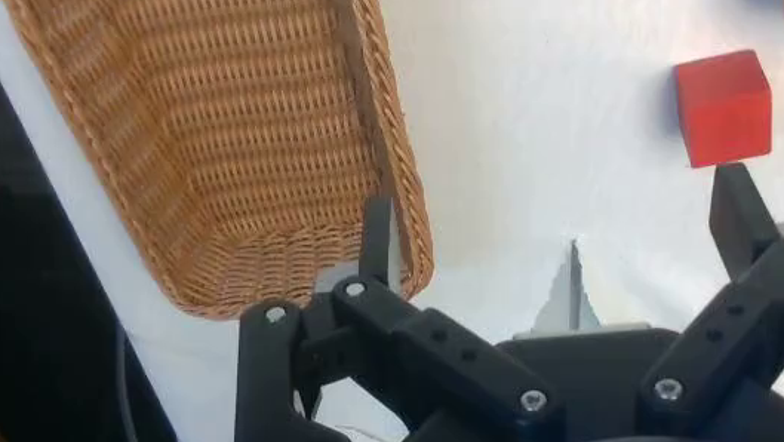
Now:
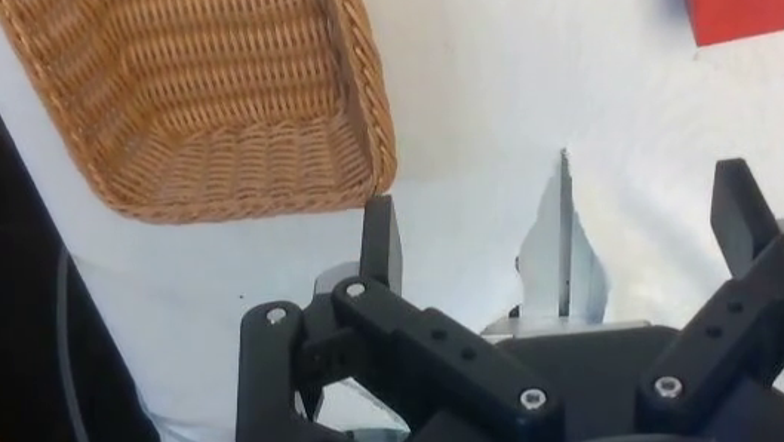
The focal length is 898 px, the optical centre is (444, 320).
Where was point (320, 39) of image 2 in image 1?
[365, 161]
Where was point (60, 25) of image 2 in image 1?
[139, 160]
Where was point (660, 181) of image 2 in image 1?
[659, 264]
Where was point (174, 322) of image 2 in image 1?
[219, 389]
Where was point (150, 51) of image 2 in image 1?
[214, 173]
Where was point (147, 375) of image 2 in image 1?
[192, 435]
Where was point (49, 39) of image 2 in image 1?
[131, 173]
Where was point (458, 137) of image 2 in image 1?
[482, 232]
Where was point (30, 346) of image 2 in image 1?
[59, 394]
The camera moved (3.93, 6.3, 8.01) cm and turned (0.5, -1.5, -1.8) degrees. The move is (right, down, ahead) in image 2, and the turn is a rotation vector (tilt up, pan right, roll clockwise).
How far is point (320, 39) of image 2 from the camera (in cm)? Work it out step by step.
Same point in image 1: (365, 161)
Lens distortion: small
Without the rotation = (365, 161) rotated by (-0.5, 1.5, 1.8) degrees = (394, 167)
Shift in y = 167 - 39 = 128 px
Pixels from centre = 167 - 320 = -153 px
Depth = (focal length * move down - pixels from centre * move ahead) / shift = (898 * 6.3 - (-153) * 8.01) / 128 = (5657.4 - (-1225.53)) / 128 = 6882.93 / 128 = 53.8 cm
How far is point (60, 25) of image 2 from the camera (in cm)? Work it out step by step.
Same point in image 1: (139, 160)
Lens distortion: small
Without the rotation = (139, 160) rotated by (-0.5, 1.5, 1.8) degrees = (170, 160)
Shift in y = 160 - 25 = 135 px
Pixels from centre = 160 - 320 = -160 px
Depth = (focal length * move down - pixels from centre * move ahead) / shift = (898 * 6.3 - (-160) * 8.01) / 135 = (5657.4 - (-1281.6)) / 135 = 6939 / 135 = 51.4 cm
